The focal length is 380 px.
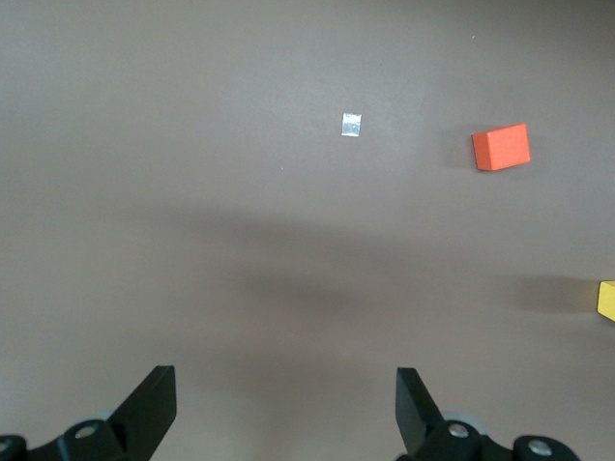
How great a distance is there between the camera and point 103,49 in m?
0.51

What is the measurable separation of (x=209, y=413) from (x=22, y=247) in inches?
15.33

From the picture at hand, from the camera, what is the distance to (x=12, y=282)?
57.9 centimetres

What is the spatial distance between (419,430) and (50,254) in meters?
0.62

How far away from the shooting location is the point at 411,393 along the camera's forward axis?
0.12m

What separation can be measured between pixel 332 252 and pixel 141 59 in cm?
37.4

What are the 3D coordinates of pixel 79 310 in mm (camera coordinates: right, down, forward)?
(-357, 126, 585)

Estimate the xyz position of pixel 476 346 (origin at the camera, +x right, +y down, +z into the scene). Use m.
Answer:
(0.262, 0.180, 0.575)

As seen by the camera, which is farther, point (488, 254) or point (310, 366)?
point (310, 366)

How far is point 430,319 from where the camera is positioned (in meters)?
0.57

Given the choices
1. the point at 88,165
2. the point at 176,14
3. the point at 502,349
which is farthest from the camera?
the point at 502,349

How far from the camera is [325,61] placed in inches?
19.70

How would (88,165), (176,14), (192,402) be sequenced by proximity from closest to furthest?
(176,14), (88,165), (192,402)

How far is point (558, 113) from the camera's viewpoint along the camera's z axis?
504 millimetres

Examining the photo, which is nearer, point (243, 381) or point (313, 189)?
point (313, 189)

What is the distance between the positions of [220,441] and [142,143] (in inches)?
19.54

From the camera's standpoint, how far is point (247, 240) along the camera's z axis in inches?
21.78

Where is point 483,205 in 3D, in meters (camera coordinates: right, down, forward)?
(0.251, -0.036, 0.532)

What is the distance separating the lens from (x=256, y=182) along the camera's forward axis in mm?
536

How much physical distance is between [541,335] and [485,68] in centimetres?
40.5

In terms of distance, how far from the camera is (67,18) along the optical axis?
50.0cm

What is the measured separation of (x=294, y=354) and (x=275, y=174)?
280 mm

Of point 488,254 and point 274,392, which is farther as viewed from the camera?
point 274,392
